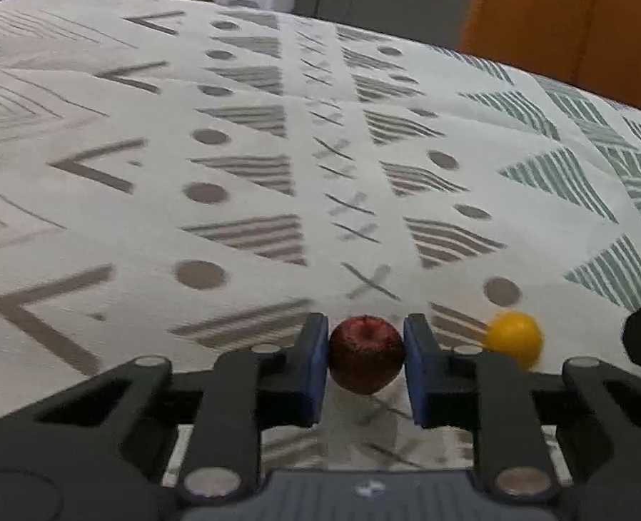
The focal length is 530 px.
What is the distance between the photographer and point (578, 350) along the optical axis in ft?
0.672

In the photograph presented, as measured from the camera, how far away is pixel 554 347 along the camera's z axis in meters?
0.204

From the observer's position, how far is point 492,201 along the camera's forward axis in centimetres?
26.5

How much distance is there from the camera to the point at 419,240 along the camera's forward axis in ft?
0.743

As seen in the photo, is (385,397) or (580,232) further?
(580,232)

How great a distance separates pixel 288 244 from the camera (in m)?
0.209

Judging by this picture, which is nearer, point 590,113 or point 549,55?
point 590,113

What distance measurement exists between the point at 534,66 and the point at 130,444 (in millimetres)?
692

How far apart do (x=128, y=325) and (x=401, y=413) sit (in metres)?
0.095

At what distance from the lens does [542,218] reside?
0.264m

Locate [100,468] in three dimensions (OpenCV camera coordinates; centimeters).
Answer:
(-3.0, 2.8, 6.3)

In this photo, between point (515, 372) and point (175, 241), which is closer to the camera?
point (515, 372)

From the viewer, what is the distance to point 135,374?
0.306 feet

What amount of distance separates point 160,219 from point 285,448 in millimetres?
102

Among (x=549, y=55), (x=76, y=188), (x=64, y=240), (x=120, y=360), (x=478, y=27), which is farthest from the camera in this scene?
(x=549, y=55)

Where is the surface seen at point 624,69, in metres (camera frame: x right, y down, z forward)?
(0.462, -0.283, 0.674)

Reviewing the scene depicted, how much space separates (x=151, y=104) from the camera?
26.1 centimetres

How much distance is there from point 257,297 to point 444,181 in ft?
0.428

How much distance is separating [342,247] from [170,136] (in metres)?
0.102

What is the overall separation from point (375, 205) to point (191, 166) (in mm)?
85

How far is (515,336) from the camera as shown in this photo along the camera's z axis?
0.187 m

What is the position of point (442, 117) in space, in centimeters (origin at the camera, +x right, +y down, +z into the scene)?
(7.6, -8.9, 31.7)

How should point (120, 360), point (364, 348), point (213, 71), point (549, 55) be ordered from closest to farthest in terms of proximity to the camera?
1. point (364, 348)
2. point (120, 360)
3. point (213, 71)
4. point (549, 55)
